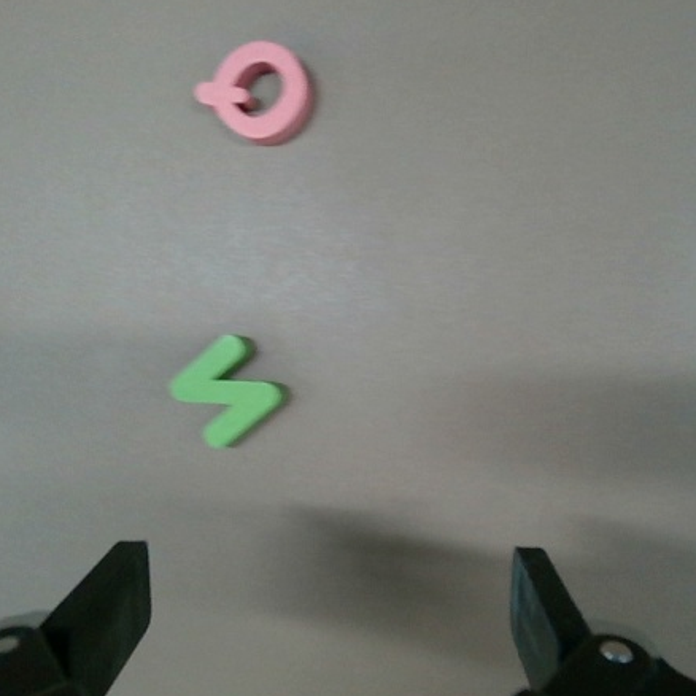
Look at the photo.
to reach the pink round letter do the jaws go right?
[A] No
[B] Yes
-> A
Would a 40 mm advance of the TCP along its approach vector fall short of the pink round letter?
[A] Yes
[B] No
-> A
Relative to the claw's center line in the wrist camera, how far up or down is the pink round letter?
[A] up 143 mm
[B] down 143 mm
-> A
